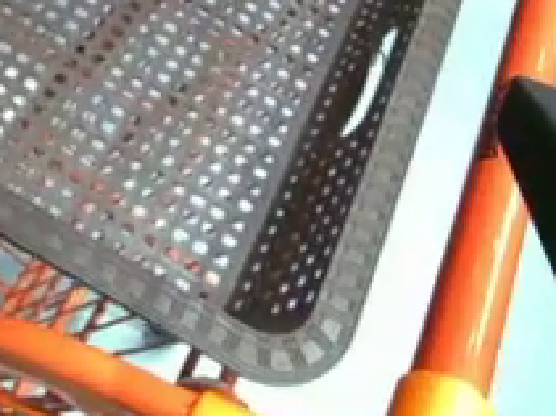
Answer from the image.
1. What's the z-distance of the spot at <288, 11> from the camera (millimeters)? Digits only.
485
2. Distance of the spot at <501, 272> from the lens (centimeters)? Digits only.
32.7
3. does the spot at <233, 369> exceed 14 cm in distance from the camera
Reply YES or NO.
YES
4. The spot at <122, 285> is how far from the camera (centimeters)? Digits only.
30.7
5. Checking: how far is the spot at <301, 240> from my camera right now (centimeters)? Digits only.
38.8
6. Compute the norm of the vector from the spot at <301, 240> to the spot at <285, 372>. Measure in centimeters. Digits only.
7.7
